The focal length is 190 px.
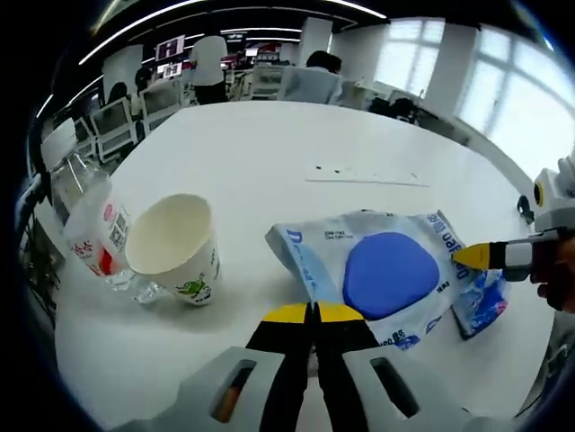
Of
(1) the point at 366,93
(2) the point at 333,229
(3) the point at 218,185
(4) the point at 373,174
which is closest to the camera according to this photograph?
(2) the point at 333,229

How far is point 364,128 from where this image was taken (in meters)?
0.56

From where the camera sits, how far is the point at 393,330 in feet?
0.39

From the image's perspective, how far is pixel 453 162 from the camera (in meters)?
0.56

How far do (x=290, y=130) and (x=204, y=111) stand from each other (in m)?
0.39

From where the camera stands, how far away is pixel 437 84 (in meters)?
1.77

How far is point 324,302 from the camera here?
10.4cm

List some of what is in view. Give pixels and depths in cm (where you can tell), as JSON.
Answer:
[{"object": "tilted water bottle", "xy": [94, 241]}, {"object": "white-and-blue packet", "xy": [377, 274], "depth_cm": 14.2}, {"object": "paper cup", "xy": [172, 236], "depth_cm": 13.0}]

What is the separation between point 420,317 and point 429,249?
0.265 feet

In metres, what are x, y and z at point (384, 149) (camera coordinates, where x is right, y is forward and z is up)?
(0.208, 0.451, 0.191)

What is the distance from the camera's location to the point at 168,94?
3.740ft

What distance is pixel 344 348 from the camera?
64 mm

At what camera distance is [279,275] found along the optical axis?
183 millimetres

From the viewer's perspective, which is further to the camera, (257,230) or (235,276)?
(257,230)

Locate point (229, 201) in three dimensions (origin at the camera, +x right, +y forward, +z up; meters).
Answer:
(-0.104, 0.244, 0.028)

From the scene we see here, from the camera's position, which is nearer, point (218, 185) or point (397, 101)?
point (218, 185)

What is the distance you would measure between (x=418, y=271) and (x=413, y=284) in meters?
0.01

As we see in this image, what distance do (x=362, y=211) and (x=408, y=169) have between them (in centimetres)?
31.0
